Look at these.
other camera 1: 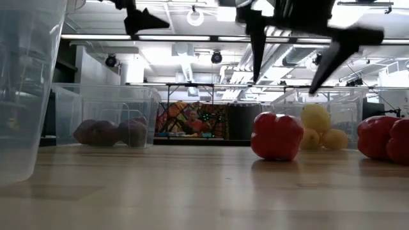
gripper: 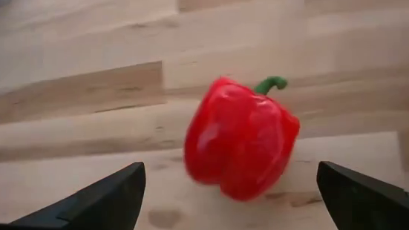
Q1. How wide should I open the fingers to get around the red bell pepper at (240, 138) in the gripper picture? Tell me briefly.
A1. The red bell pepper at (240, 138) in the gripper picture is approximately 0.073 m in width.

